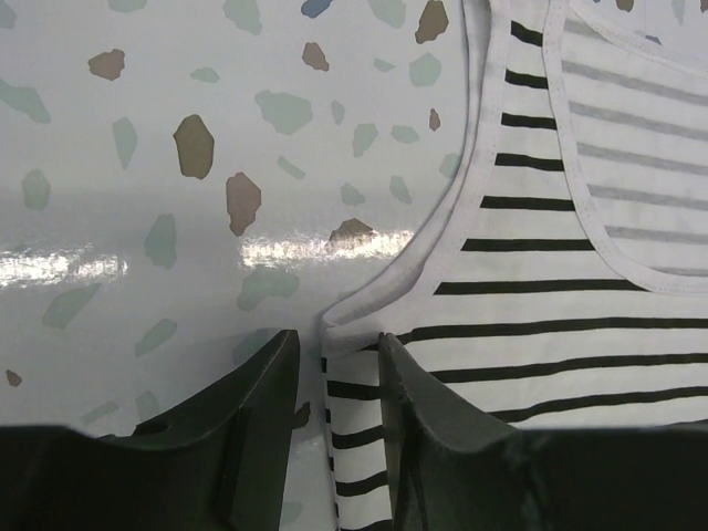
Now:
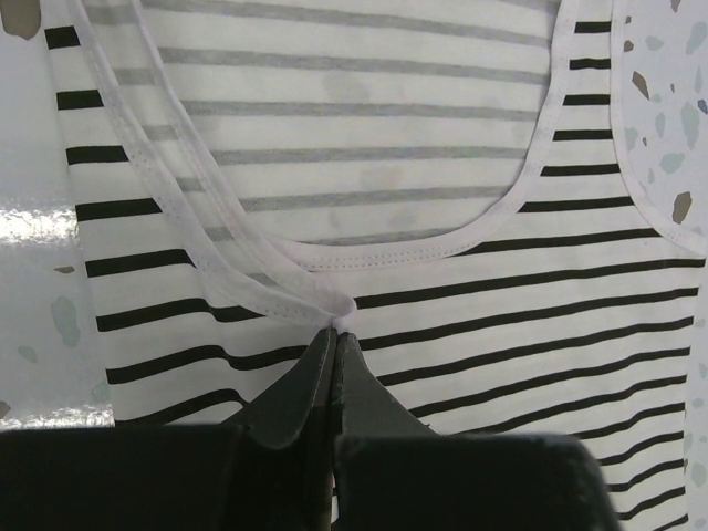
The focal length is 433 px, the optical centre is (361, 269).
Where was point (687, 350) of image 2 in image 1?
out of view
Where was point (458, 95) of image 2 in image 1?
[579, 188]
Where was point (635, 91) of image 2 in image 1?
out of view
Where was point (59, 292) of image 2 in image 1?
hidden
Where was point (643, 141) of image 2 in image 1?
out of view
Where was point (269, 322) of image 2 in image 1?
hidden
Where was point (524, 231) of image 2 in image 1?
[645, 312]
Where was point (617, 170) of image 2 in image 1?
out of view
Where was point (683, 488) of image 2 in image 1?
out of view
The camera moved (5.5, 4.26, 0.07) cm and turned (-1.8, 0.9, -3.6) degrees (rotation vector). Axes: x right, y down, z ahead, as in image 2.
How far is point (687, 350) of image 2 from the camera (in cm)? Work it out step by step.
In image 1: out of view, so can't triangulate
Estimated depth ~ 27.0 cm
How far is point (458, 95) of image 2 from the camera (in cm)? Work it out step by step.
In image 1: (579, 188)
Lens distortion: small
Corrected for the turn = (579, 188) rotated by (1.8, -0.9, 3.6) degrees = (577, 188)
Parallax in x = 577 - 458 = 119 px
Pixels from centre = 577 - 361 = 216 px
Depth = (focal length * move right - pixels from centre * move ahead) / parallax = (433 * 5.5 - 216 * 0.07) / 119 = (2381.5 - 15.12) / 119 = 2366.38 / 119 = 19.9 cm
